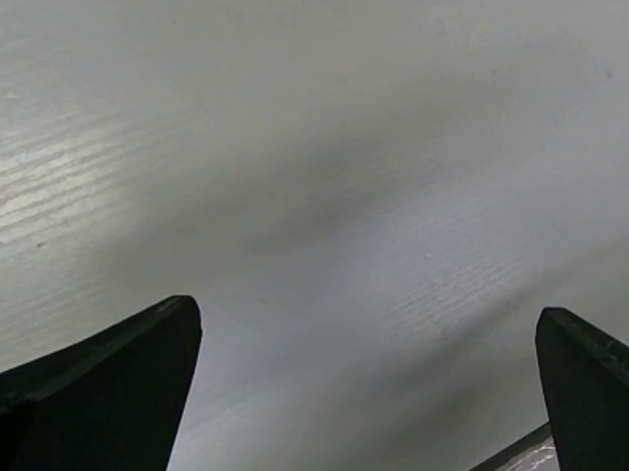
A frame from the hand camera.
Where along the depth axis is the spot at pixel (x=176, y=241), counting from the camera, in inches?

Around 9 inches.

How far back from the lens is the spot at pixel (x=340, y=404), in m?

Around 0.25 metres.

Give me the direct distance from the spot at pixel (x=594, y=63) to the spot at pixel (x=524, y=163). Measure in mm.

Around 58 millimetres.

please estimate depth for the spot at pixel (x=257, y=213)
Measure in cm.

Around 24 centimetres.

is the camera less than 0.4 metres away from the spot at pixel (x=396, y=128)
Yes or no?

Yes.

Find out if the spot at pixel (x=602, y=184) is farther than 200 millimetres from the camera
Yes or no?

Yes.

